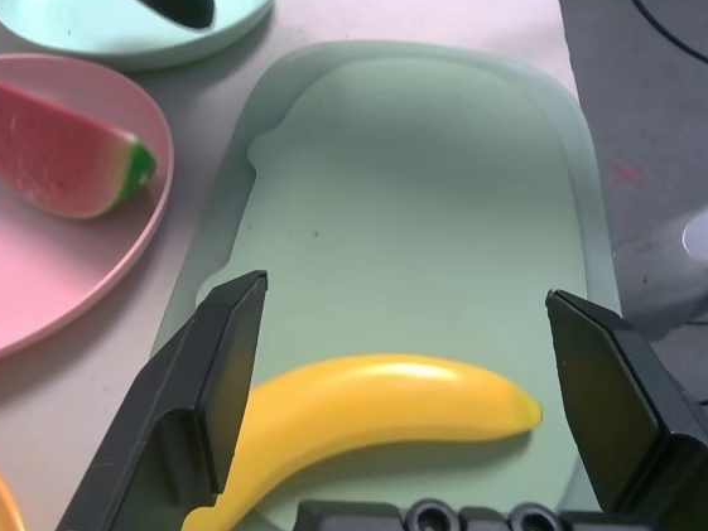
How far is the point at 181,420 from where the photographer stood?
80mm

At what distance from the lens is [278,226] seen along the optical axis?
0.889ft

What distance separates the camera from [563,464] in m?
0.20

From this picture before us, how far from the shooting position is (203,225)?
274 mm

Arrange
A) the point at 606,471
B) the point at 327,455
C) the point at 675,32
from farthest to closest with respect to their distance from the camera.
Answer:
1. the point at 675,32
2. the point at 327,455
3. the point at 606,471

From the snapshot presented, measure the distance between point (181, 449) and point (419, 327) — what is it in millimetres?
168

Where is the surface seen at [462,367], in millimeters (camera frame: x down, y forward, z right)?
(40, 195, 43)

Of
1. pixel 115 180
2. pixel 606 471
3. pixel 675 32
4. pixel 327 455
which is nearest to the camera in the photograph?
pixel 606 471

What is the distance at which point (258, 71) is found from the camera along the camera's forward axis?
1.114 feet

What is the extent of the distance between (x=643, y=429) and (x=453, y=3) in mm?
368

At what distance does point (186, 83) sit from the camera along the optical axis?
1.094ft

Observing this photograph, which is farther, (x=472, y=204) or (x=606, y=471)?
(x=472, y=204)

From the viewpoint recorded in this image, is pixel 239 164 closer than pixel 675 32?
Yes

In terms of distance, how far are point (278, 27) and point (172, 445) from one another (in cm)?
35.1

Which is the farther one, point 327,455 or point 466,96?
point 466,96

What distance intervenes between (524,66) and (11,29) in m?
0.34

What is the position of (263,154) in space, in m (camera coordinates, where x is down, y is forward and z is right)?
(-0.066, 0.299, -0.054)

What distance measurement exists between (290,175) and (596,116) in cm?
116.5

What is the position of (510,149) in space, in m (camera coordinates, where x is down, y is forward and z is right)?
(-0.068, 0.291, 0.092)

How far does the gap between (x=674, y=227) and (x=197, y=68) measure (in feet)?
1.47

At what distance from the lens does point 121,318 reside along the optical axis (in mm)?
245

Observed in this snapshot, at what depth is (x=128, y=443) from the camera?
7.3cm

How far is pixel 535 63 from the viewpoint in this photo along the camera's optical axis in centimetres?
32.8
